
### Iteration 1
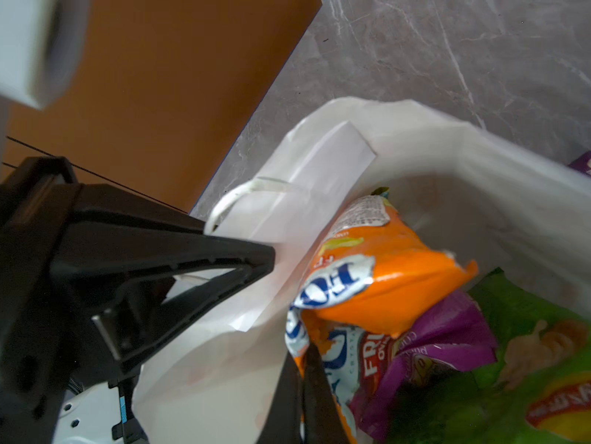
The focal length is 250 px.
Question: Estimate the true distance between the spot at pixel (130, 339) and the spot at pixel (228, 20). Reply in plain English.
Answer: ~56 cm


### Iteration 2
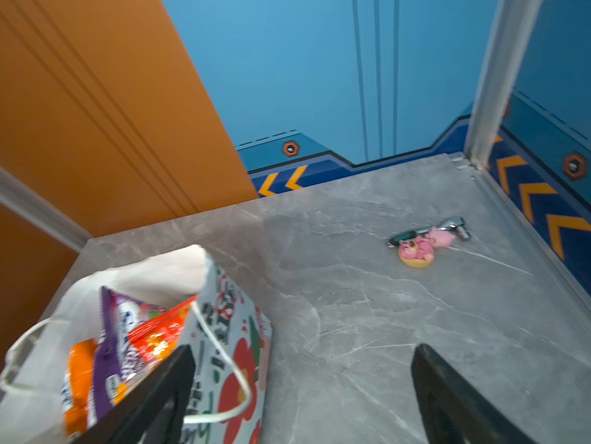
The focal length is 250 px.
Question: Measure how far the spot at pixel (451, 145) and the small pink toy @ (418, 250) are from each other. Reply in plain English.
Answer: That's roughly 35 cm.

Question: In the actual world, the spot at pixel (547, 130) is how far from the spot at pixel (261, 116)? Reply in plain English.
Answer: About 55 cm apart.

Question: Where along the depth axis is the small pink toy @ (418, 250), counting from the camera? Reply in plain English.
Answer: 45 cm, roughly.

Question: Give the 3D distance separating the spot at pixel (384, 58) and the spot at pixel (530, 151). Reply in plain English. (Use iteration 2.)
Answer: Close to 33 cm.

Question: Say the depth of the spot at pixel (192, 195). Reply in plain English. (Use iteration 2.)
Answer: It's roughly 74 cm from the lens.

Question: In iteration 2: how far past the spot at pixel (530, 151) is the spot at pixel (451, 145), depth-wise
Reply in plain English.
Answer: About 16 cm.

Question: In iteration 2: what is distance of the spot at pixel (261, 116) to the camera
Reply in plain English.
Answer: That's 57 cm.

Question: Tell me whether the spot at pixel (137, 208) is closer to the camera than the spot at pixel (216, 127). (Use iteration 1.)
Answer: yes

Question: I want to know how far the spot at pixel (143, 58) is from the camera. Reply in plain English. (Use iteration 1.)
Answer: I'd estimate 42 cm.

